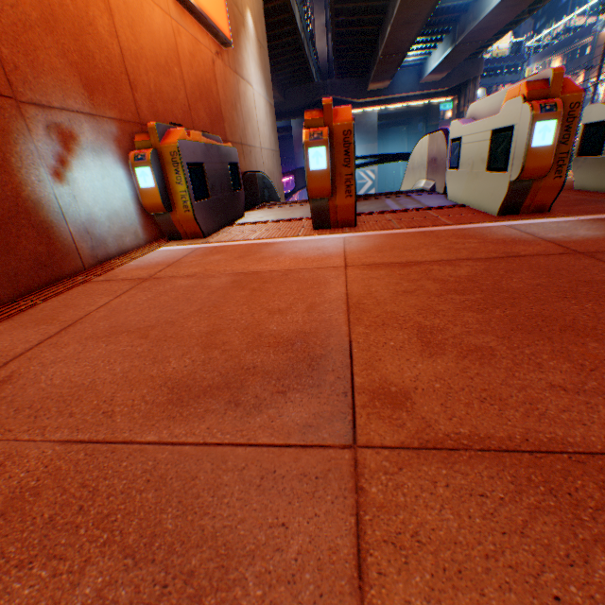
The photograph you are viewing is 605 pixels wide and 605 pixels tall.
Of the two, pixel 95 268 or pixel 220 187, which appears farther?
pixel 220 187

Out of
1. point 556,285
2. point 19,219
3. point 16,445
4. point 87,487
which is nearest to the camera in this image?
point 87,487

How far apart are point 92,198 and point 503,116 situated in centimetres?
401

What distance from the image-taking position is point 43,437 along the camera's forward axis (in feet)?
3.01

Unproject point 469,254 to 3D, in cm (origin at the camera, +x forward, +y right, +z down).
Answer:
(212, 117, -34)

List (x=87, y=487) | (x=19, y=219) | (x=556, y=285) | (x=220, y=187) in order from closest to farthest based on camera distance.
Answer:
1. (x=87, y=487)
2. (x=556, y=285)
3. (x=19, y=219)
4. (x=220, y=187)

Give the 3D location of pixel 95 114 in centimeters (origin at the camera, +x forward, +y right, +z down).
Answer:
(290, -198, -180)

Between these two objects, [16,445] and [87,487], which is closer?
[87,487]

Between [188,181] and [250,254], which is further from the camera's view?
[188,181]

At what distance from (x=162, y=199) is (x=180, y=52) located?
300 cm

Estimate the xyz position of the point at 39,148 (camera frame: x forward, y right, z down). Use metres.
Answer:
(2.34, -2.04, -1.19)

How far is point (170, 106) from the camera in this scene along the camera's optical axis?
4207mm

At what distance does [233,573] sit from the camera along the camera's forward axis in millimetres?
558

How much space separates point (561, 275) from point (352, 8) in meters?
24.0

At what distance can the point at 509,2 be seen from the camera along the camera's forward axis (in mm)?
16172

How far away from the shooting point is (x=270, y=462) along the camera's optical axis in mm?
762

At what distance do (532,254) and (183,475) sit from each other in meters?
2.32

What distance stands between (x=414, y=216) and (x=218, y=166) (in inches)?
104

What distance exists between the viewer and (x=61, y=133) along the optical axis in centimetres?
254

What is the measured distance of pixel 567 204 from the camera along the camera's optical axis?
3.42 metres

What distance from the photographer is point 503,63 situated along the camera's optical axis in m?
55.8

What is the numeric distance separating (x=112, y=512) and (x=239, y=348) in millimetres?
678

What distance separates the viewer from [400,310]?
1.45 meters
